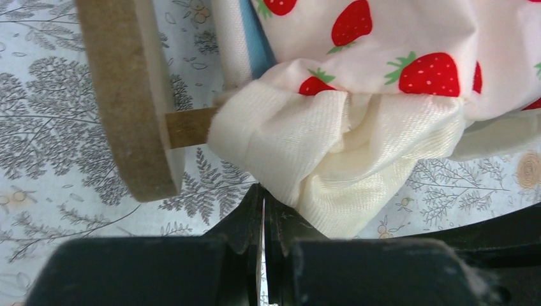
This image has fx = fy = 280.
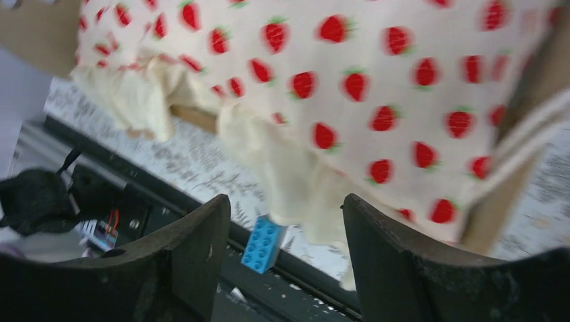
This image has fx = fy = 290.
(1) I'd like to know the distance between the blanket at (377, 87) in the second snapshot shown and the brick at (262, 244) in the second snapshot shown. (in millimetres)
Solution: 242 mm.
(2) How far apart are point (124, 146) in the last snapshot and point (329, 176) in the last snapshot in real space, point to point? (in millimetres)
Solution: 430 mm.
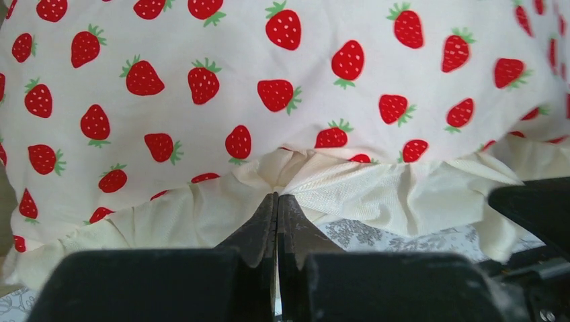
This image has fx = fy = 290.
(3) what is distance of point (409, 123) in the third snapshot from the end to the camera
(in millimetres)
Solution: 82 mm.
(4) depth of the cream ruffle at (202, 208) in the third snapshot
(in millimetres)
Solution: 167 mm.
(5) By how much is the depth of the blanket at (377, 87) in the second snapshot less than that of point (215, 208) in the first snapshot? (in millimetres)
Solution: 32 mm.
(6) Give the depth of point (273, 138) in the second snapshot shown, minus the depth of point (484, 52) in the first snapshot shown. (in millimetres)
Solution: 107 mm.
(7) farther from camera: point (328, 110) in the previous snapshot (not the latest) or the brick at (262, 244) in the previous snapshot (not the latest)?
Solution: The brick at (262, 244) in the previous snapshot (not the latest).
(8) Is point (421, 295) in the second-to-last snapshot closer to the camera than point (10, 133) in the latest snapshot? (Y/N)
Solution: Y.
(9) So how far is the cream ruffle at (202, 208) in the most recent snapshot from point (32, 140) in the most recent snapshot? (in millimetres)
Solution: 94 mm.
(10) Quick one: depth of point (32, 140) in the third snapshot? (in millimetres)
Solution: 148 mm.
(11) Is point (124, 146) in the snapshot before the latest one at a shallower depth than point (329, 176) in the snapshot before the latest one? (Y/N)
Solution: N.
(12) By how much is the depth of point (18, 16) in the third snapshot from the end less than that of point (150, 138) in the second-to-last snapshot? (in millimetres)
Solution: 308 mm.
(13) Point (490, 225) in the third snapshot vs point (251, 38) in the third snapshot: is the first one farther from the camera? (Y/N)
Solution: Y.
